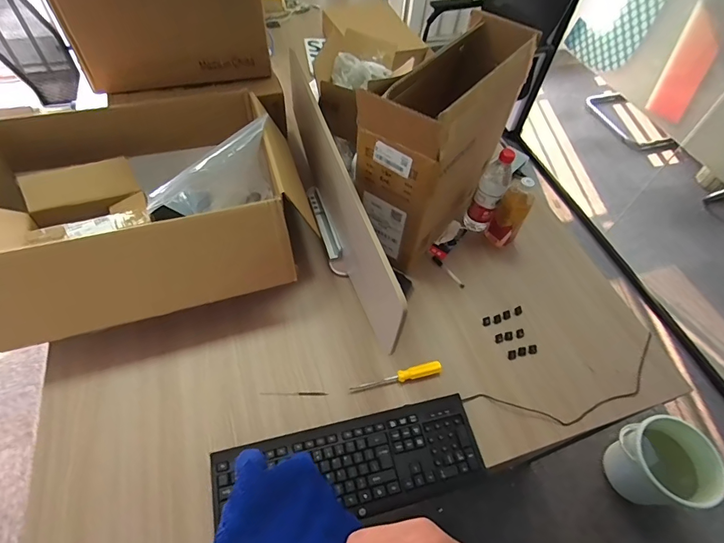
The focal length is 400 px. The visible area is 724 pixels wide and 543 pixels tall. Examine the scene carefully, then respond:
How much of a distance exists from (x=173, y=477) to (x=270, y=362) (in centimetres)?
24.1

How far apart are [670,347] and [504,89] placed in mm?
1623

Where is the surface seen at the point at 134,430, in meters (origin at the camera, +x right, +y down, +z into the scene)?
(-0.392, 0.273, 0.695)

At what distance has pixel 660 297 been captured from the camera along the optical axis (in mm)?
1952

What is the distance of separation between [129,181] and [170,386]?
43.3 centimetres

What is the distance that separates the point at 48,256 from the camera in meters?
0.672

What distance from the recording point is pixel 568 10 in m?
1.958

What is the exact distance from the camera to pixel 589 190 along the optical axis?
94.76 inches

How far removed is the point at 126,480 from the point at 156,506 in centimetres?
6.6

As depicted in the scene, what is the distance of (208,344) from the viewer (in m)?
0.779

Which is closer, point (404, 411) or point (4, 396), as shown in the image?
point (404, 411)

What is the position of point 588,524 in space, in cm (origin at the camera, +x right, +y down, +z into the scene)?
(75.7, 84.3, 134.6)

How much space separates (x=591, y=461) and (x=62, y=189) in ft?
5.759

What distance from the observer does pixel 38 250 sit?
66.3 centimetres

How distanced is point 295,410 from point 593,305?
0.710 m

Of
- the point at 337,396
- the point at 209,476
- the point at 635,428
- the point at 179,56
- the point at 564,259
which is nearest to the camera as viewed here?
the point at 209,476

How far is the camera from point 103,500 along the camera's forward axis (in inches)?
24.88

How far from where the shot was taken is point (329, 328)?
2.751 ft

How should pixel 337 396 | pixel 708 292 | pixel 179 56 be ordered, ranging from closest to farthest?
pixel 337 396 < pixel 179 56 < pixel 708 292

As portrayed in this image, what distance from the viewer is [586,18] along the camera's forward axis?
6.308ft

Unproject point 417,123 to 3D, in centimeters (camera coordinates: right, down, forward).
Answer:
(8.6, -23.1, 63.0)

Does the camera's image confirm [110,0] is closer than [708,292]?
Yes

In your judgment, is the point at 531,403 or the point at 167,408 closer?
the point at 167,408
